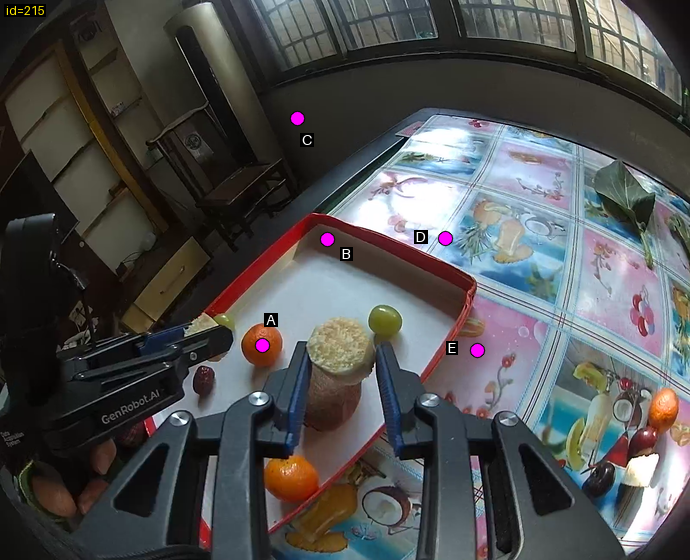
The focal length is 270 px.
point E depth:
18 centimeters.
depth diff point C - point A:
132 centimeters.
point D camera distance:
26 centimeters.
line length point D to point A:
20 centimeters.
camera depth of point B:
29 centimeters.
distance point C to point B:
165 centimeters.
